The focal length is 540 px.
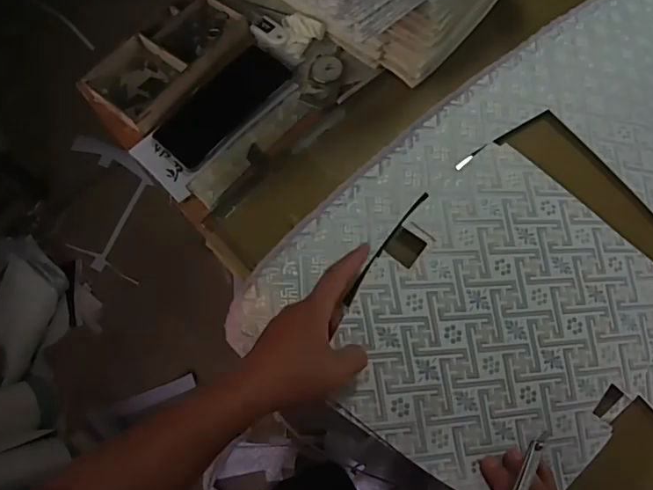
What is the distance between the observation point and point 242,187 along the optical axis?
56.4 centimetres

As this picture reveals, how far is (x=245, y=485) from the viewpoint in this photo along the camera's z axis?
1.256 metres

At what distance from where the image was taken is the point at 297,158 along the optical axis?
1.892 ft

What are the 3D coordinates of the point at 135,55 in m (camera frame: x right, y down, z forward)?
(-0.249, -0.243, 0.629)

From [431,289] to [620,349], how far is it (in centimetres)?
20.3

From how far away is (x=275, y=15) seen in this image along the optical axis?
0.622 metres

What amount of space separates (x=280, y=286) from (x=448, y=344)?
0.165 m

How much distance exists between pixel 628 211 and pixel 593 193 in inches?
1.78

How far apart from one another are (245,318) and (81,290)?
1.156m

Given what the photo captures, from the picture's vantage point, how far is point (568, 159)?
1.789 ft

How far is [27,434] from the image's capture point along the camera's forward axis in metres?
1.264

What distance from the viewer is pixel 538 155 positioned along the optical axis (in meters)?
0.543

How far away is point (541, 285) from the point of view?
0.498 meters

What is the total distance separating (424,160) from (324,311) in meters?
0.206

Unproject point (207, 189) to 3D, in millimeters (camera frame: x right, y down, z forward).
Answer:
(-128, -60, 566)

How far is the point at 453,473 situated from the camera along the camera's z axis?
436mm

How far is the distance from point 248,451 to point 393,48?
1076mm

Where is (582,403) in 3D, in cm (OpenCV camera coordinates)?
(24.4, 15.0, 46.0)
